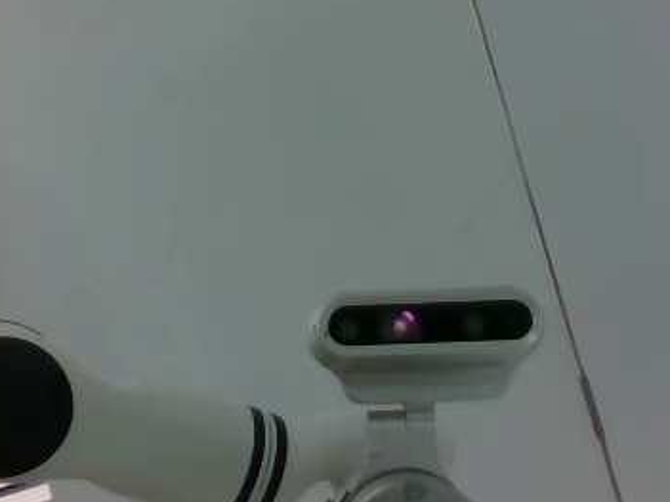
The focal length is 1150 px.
**distance the point at 163,50 and the point at 231,75
Use inches. A rough figure will do. Answer in JSON.**
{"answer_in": 2}

**If I drew a straight line from the point at 241,105 to the point at 546,439, how long would it be in inches? A rough figure will do. Answer in JSON.**
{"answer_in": 12}

**How far apart, point to point, are the point at 667,252 and the point at 327,79 in inches? A rough figure will do. Answer in JSON.**
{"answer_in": 10}

**Please tell me the depth of the point at 504,256 as seen from the camera. Use inches. A rough figure will do. Answer in JSON.**
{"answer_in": 31}

**Say the depth of the point at 667,252. Use inches. A rough figure will do. Answer in JSON.**
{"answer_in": 31}

